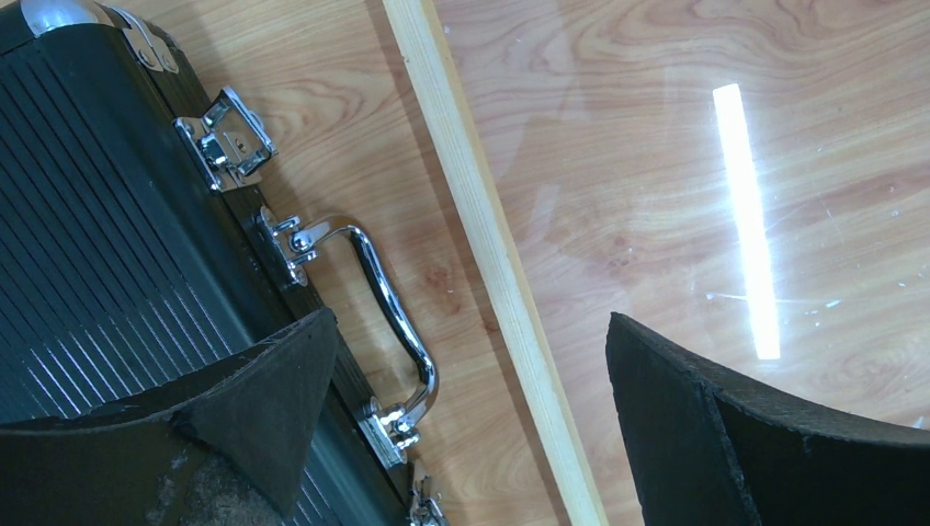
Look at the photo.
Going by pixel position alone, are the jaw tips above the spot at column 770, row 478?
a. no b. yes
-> b
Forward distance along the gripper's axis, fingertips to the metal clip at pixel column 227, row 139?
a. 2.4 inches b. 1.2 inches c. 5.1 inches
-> a
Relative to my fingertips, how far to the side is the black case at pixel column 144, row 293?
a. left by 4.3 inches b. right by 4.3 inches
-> a
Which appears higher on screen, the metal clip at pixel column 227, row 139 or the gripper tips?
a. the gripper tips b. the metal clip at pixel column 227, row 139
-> b
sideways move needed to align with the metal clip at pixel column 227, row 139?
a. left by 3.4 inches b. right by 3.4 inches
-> a
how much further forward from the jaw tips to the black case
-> 0.5 inches
